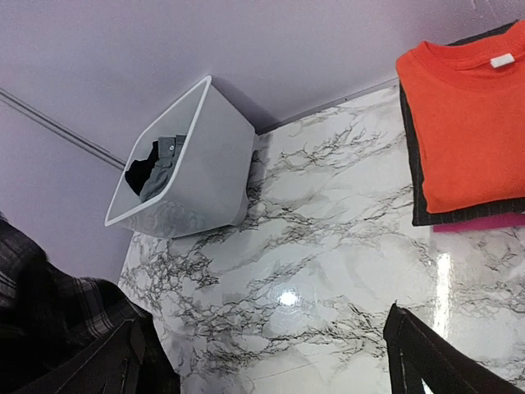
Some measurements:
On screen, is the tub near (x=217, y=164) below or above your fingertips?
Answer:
above
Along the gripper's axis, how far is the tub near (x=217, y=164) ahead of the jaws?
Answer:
386 mm
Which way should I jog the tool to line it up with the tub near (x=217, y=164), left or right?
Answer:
left
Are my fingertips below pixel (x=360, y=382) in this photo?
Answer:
no
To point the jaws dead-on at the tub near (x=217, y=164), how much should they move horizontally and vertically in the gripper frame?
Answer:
63 mm to the left, 73 mm down
